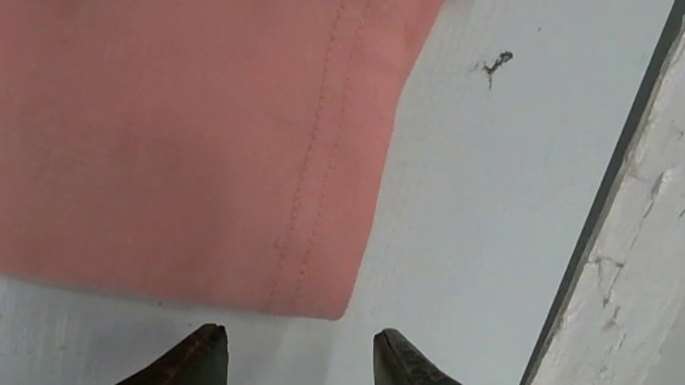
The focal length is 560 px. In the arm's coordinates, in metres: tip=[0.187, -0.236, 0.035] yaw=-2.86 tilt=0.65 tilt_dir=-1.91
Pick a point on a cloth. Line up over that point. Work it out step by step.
Cloth: at (145, 109)
Where the gripper would land: (276, 307)
Gap right in the picture ≈ -0.031 m
Gap up in the picture ≈ 0.057 m
Picture right, in the arm's axes = (cos(yaw), sin(yaw)) = (cos(-2.86), sin(-2.86)) = (-0.961, -0.278)
Picture up, in the arm's axes = (-sin(yaw), cos(yaw)) = (0.278, -0.961)
Move = gap right × picture right + gap up × picture up = -0.031 × (-0.961, -0.278) + 0.057 × (0.278, -0.961) = (0.046, -0.046) m
Goal = tip + move = (0.187, -0.236) + (0.046, -0.046) = (0.233, -0.282) m
Length of the move = √(0.046² + (-0.046)²) = 0.065 m
Lined up already (within 0.02 m)? 0.065 ≥ 0.02, so no
